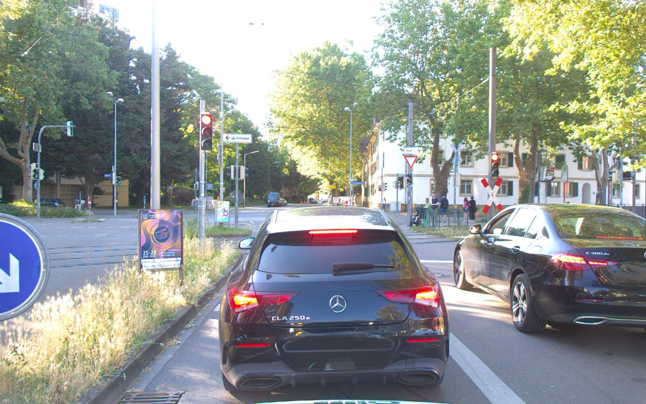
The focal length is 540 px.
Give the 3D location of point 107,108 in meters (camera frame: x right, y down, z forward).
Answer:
(-18.42, -7.16, 45.36)

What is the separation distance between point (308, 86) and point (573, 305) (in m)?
58.3

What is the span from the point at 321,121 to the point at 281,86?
7.12 meters

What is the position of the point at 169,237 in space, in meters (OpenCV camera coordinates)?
(-2.42, 0.56, 8.29)

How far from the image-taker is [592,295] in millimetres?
5292

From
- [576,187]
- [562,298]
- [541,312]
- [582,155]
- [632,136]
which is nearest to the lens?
[562,298]

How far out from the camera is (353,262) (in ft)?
12.4

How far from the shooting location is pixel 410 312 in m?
3.58

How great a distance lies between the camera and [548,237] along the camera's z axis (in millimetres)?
5910

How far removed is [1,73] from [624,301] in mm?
47454

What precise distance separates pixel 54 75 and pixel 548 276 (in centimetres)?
4060

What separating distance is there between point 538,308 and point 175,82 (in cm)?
6055

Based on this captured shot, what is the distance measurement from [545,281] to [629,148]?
11.0 meters

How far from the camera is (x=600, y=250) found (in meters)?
5.37

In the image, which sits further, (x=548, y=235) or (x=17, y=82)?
(x=17, y=82)

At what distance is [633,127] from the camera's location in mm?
14568

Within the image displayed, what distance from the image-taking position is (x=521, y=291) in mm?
6432

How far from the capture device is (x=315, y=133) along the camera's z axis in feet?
203

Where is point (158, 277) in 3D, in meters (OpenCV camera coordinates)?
(-2.36, 1.04, 7.53)

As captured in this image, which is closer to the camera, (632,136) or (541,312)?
(541,312)

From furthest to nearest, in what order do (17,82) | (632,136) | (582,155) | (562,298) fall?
(582,155)
(17,82)
(632,136)
(562,298)

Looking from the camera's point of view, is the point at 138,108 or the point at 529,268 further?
the point at 138,108

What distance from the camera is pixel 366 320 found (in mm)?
3506
